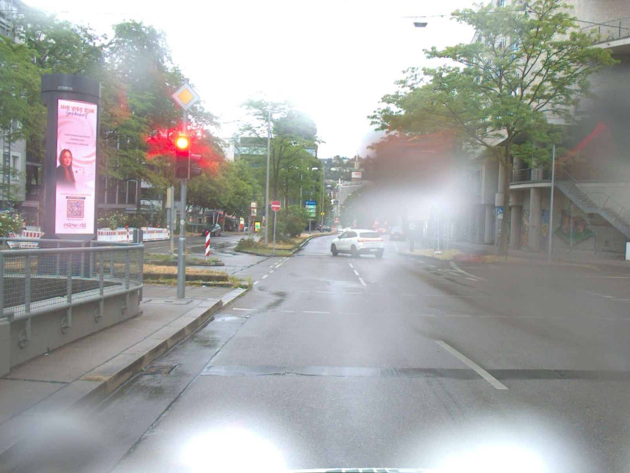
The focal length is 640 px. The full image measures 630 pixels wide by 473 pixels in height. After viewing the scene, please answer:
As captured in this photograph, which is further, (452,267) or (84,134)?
(452,267)

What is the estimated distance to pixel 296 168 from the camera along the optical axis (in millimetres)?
57966

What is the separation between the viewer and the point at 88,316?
816 centimetres

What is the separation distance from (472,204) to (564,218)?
28880mm

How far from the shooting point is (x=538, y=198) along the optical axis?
4544 cm

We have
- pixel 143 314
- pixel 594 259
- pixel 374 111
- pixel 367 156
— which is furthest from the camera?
pixel 374 111

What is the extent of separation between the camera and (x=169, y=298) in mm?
13844

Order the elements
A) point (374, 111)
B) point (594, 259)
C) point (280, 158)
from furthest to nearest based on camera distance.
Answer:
point (280, 158)
point (374, 111)
point (594, 259)

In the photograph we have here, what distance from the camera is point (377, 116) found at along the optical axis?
45879 millimetres

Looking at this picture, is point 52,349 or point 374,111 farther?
point 374,111

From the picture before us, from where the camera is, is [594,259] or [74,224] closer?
[74,224]

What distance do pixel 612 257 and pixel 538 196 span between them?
9.00 meters

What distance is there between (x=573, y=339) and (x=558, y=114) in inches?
1204

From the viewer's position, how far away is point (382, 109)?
43914 mm

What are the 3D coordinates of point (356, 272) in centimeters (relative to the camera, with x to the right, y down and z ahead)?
(164, 133, 2478)

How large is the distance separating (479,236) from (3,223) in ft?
152

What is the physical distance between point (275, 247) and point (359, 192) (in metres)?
6.62

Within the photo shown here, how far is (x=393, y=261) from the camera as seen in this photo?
33.9 m

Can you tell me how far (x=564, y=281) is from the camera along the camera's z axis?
2251 centimetres

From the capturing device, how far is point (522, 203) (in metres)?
52.1

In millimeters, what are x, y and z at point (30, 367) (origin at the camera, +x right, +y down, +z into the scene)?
(-2868, 1260, 6566)

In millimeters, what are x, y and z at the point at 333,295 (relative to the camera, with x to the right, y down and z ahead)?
(449, 1381, 15562)

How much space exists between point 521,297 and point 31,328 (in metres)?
12.9
